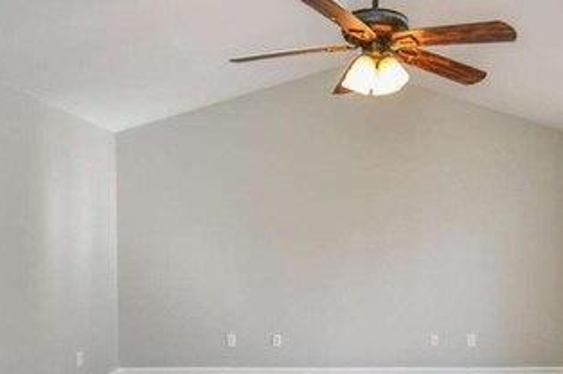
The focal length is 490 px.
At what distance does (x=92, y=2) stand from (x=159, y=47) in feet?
2.35

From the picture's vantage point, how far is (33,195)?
3932 millimetres

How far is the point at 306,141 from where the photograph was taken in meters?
4.91

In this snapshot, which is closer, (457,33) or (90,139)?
(457,33)

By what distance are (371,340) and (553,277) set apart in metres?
1.94

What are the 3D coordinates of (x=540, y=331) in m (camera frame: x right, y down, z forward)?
(2.58, 1.44, 4.34)

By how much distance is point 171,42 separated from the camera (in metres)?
3.57

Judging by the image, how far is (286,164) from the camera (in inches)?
194

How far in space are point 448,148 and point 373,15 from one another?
299cm

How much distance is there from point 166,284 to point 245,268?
0.78 meters

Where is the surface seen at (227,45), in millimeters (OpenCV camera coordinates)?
(-338, -990, 3758)

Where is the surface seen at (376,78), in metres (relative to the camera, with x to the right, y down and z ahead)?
(0.45, -0.49, 2.21)

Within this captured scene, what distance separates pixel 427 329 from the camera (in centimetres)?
453

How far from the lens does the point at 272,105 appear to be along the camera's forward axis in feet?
16.4

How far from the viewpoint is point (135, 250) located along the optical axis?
5092 millimetres

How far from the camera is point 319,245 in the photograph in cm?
480

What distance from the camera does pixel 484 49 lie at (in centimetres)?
331

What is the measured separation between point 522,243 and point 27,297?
13.7 feet

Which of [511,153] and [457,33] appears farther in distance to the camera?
[511,153]

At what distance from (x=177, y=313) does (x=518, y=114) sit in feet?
12.7
